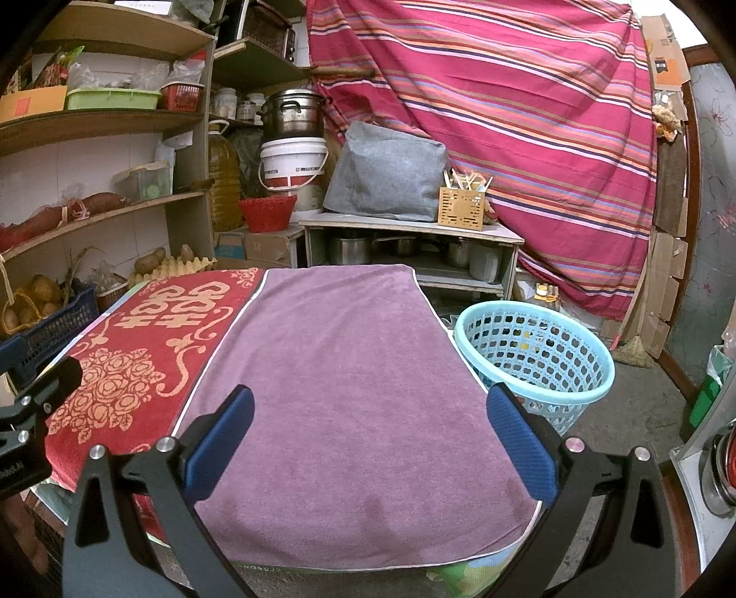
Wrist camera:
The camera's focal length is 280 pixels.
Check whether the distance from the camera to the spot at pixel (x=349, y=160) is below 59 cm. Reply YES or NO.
NO
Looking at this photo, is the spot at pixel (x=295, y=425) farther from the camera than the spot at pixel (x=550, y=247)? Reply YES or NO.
NO
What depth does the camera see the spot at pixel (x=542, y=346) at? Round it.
about 44 cm
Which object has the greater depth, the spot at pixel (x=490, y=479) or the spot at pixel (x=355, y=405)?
the spot at pixel (x=355, y=405)
